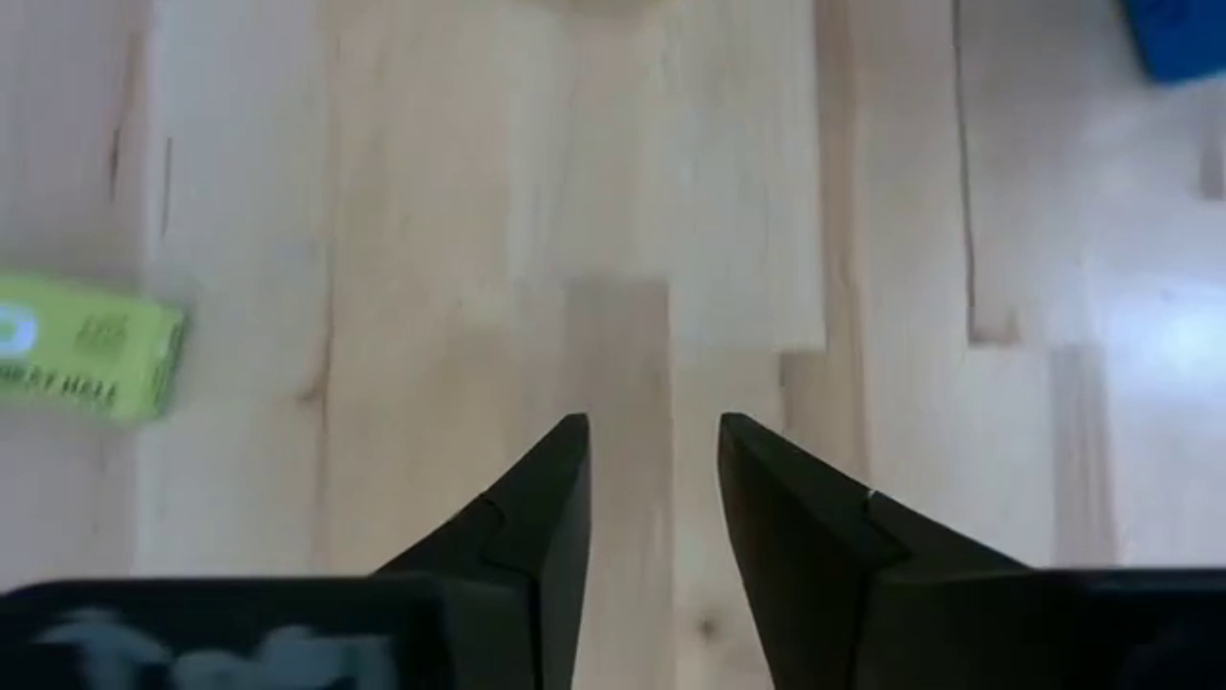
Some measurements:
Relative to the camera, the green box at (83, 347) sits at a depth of 15.3 cm.
